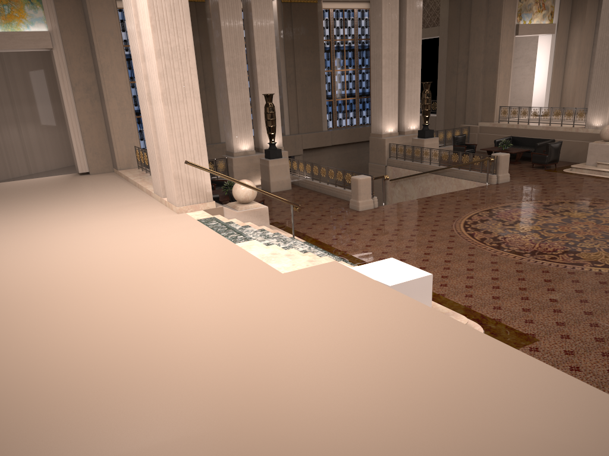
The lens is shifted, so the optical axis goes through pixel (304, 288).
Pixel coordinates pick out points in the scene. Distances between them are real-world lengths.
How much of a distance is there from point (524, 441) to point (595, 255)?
7144mm

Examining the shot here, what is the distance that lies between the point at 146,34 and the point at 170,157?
2.03 metres

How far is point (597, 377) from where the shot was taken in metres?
5.67

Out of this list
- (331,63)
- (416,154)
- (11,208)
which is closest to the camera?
(11,208)

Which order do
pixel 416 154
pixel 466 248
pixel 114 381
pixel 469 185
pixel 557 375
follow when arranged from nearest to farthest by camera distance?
pixel 557 375 < pixel 114 381 < pixel 466 248 < pixel 469 185 < pixel 416 154

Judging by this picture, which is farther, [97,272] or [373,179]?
[373,179]

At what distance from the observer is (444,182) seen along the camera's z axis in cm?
1676

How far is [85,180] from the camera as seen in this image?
13.9 m

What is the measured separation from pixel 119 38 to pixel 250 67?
171 inches

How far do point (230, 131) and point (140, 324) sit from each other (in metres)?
12.4

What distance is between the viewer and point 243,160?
1649cm

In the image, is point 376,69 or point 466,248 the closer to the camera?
point 466,248

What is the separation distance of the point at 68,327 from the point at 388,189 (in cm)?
1564

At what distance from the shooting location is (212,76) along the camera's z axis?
22063 mm

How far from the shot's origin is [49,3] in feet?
43.0

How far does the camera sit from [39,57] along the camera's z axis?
63.9 ft

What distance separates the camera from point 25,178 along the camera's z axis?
64.8 feet

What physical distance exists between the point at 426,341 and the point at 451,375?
1.92ft

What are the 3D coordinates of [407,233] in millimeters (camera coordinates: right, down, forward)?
(2164, -1150, 11052)

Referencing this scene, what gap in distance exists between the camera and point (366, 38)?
2566cm

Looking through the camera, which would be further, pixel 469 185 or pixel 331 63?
pixel 331 63

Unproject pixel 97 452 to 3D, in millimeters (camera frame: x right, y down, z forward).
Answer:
(-1370, 1090, 3464)

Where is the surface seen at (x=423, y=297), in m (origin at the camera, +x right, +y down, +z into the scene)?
(1.49, 0.12, 6.60)
